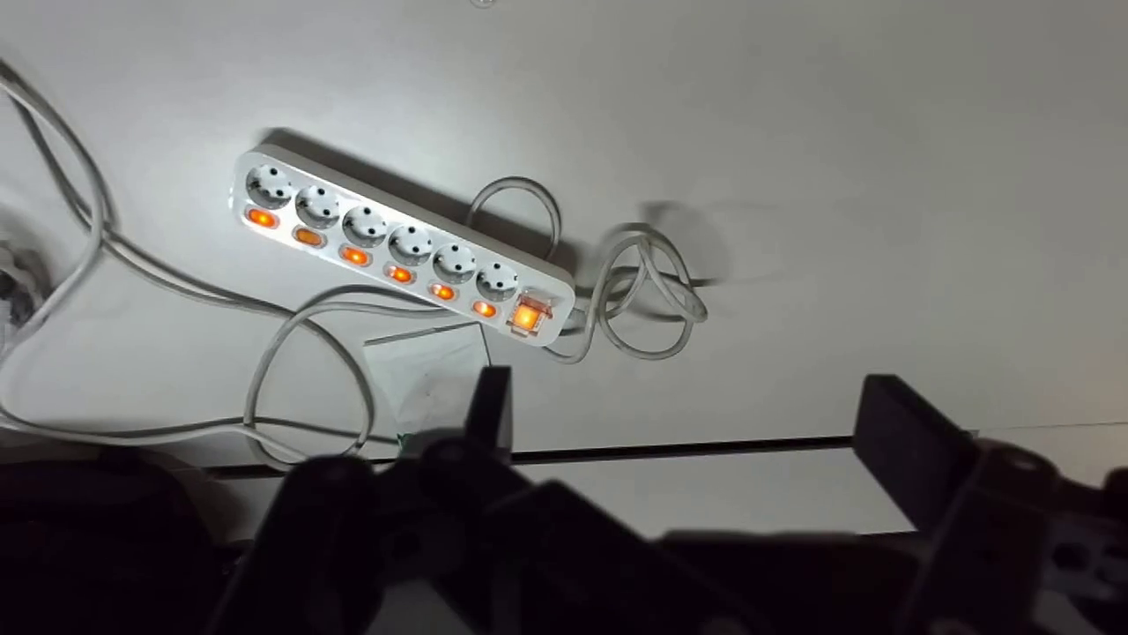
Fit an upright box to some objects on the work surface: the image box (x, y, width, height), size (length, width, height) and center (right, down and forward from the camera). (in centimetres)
white power strip: [230, 145, 345, 202]; [30.7, 7.9, 5.9]; [-14.0, -6.7, 59.5] cm

